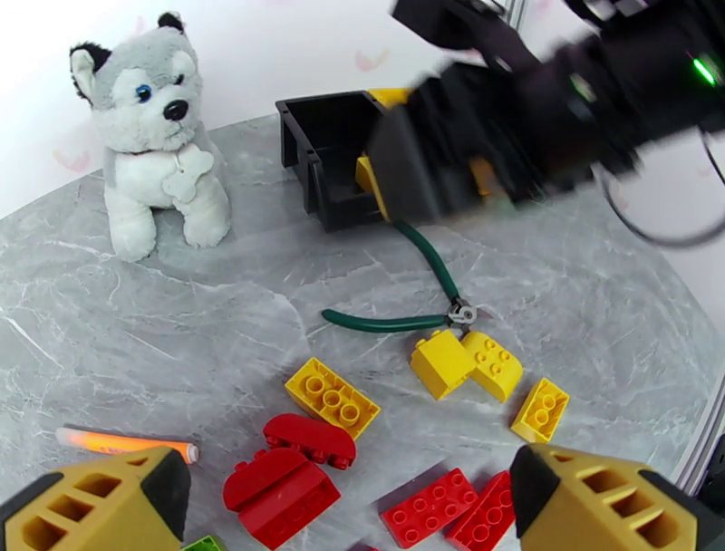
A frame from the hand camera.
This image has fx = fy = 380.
From this vantage point, how far off is the red bricks at (x=279, y=488)? Round it. Spell it out. Twenty-one centimetres
Depth estimate for the yellow brick at (x=333, y=396), please. Round it. Spell it out. Twenty-seven centimetres
Between the yellow brick at (x=333, y=396) and the red bricks at (x=279, y=488), how far is it? Round it. Spell it out. Eight centimetres
Need depth of point (x=86, y=236) from the camera. Round it. Spell it out. Thirty-six centimetres
how far away is point (x=128, y=17) from the camera in this shot
Round it. Spell it out. Thirty-one centimetres
Point (x=625, y=63) vs point (x=245, y=386), which is nearer the lens? Point (x=625, y=63)
